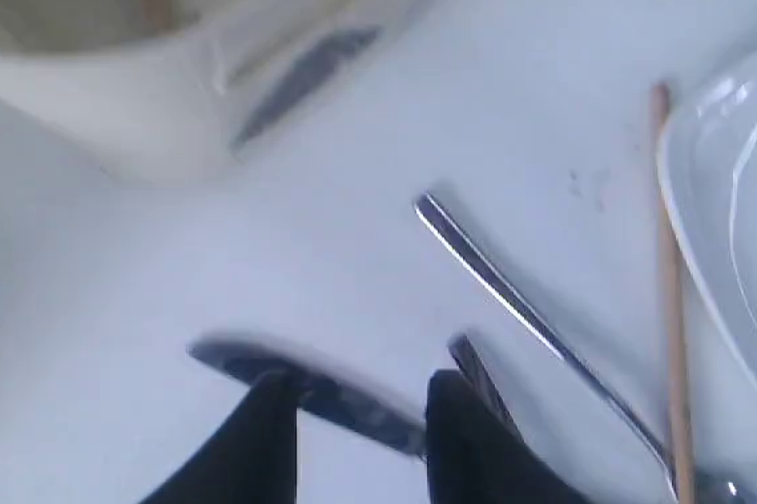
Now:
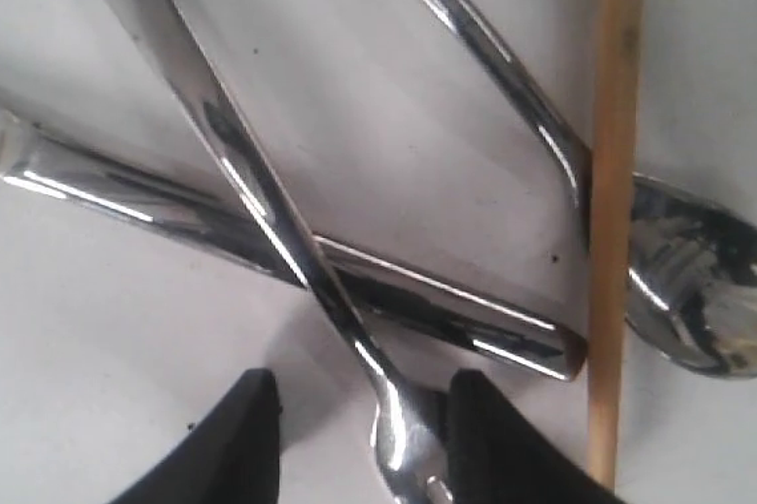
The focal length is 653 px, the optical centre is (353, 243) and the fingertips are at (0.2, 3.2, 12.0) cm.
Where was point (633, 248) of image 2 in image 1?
[698, 502]
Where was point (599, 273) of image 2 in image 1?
out of view
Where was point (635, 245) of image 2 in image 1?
[699, 501]
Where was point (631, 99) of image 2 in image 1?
[689, 436]
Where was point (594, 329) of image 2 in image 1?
out of view
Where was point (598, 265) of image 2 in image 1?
out of view
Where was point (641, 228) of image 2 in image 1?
[701, 494]
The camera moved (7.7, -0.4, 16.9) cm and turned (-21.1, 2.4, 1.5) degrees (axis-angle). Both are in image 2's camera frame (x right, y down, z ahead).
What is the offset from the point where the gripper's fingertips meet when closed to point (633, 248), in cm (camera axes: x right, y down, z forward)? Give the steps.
Match in image 1: (698, 502)
Lens distortion: small, but the point shifts too little to triangulate reliably
Depth by eye ≈ 11.1 cm
Right of the camera = (x − centre x) × depth ÷ focal length = (633 − 353) × 11.1 ÷ 653 = 4.8 cm
Down from the camera = (y − centre y) × depth ÷ focal length = (248 − 243) × 11.1 ÷ 653 = 0.1 cm
From the fingertips = (right, down, depth) − fingertips = (4.8, 0.1, 11.1) − (0.2, 3.2, 12.0) = (4.6, -3.1, -0.9) cm
Would closing now pinch that exact spot? no
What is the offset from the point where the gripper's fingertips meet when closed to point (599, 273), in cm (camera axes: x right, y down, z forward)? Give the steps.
Match in image 1: out of view, so can't triangulate
Depth by eye ≈ 11.6 cm
Right of the camera = (x − centre x) × depth ÷ focal length = (599 − 353) × 11.6 ÷ 653 = 4.4 cm
Down from the camera = (y − centre y) × depth ÷ focal length = (273 − 243) × 11.6 ÷ 653 = 0.5 cm
From the fingertips = (right, down, depth) − fingertips = (4.4, 0.5, 11.6) − (0.2, 3.2, 12.0) = (4.2, -2.7, -0.4) cm
Would closing now pinch that exact spot? no
